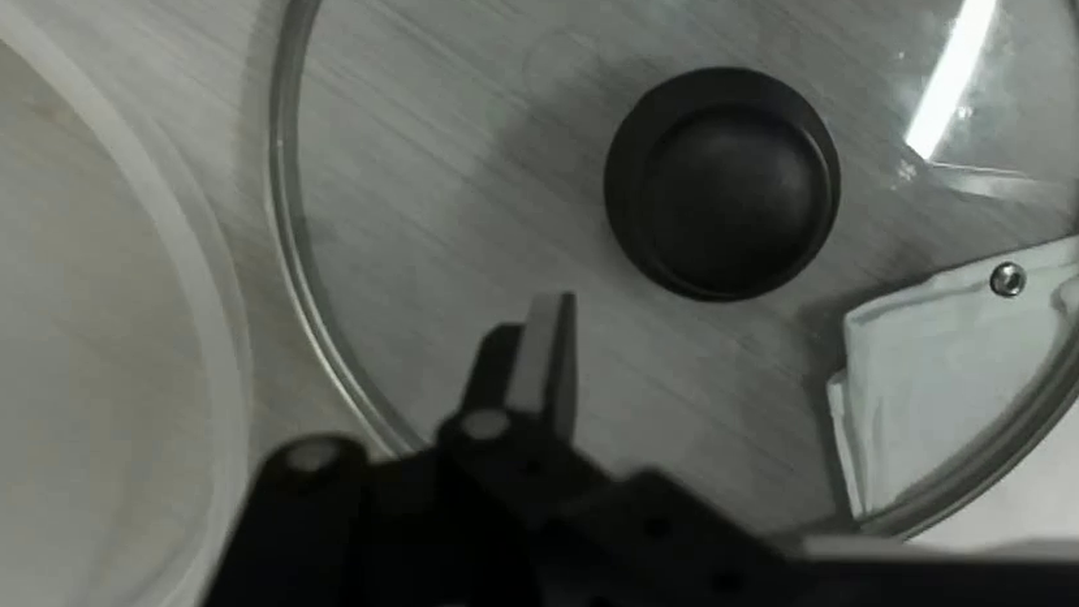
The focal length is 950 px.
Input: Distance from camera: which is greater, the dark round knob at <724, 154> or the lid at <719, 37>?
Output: The lid is deeper.
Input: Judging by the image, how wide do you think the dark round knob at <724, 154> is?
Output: Just about 55 millimeters.
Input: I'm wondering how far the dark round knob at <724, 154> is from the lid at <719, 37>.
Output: Approximately 62 millimeters.
